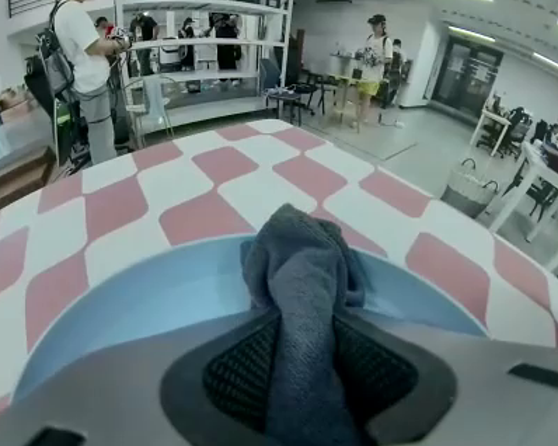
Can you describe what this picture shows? A gripper holds a dark grey-blue cloth over a light blue round container on a table with a pink and white checked covering, with people, shelves and tables in the room behind.
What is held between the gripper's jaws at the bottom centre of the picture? A dark grey-blue cloth
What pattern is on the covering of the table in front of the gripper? Wavy pink and white checks
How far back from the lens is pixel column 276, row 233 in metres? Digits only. 0.11
